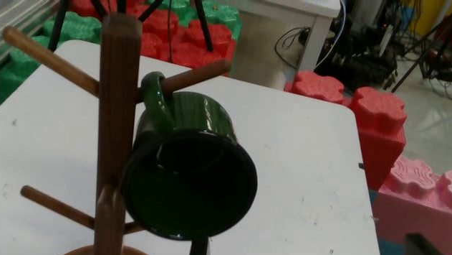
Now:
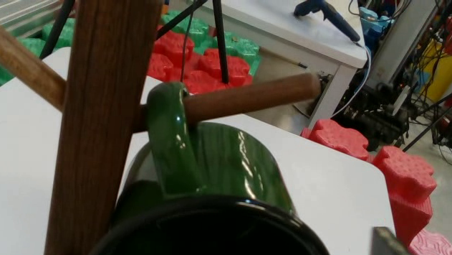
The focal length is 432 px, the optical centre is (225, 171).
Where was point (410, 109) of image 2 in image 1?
[397, 47]
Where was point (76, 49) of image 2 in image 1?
[102, 65]
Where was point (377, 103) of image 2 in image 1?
[363, 47]
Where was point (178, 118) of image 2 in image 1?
[158, 93]
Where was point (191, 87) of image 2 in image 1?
[180, 59]
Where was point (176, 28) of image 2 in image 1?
[161, 5]
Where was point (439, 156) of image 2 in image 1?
[430, 90]
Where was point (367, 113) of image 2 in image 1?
[355, 57]
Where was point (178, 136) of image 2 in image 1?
[159, 102]
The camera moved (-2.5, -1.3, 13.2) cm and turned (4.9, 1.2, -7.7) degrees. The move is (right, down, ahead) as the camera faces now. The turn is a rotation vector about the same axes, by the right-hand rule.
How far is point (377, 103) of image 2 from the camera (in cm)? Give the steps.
In image 1: (363, 47)
Lens distortion: small
With the camera's turn undone = (363, 47) rotated by (-4.9, -1.2, 7.7) degrees = (363, 105)
Parallax in x = 363 - 377 = -14 px
Pixels from centre = 363 - 225 = 138 px
Depth = (focal length * move right - pixels from centre * move ahead) / parallax = (432 * (-2.5) - 138 * 13.2) / (-14) = (-1080 - 1821.6) / (-14) = -2901.6 / (-14) = 207.3 cm
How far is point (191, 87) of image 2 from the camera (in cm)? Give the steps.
In image 1: (180, 59)
Lens distortion: small
With the camera's turn undone = (180, 59) rotated by (-4.9, -1.2, 7.7) degrees = (185, 92)
Parallax in x = 185 - 191 = -6 px, too small to triangulate
Depth by eye ~ 92.0 cm
